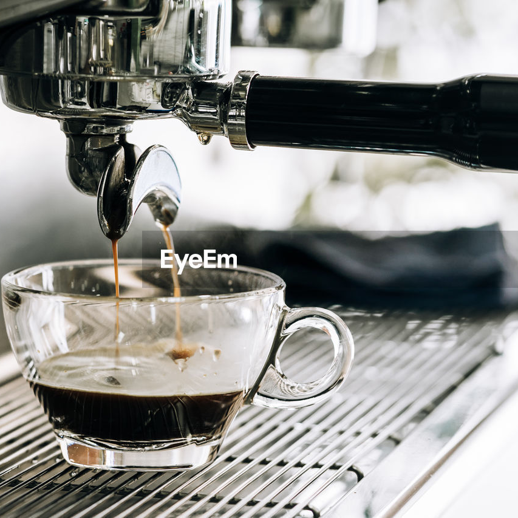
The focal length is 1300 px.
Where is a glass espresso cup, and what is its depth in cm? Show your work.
Pixel: (158, 357)
Edge pixels: (14, 354), (350, 360)
Size in the image = √((350 - 14)² + (360 - 354)²) = 336 px
Physical size ≈ 10.2 cm
Depth = focal length · physical size / size in the image = 1300 · 10.2 / 336 = 39.5 cm
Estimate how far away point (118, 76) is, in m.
0.362
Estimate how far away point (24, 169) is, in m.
0.524
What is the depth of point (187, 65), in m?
0.368
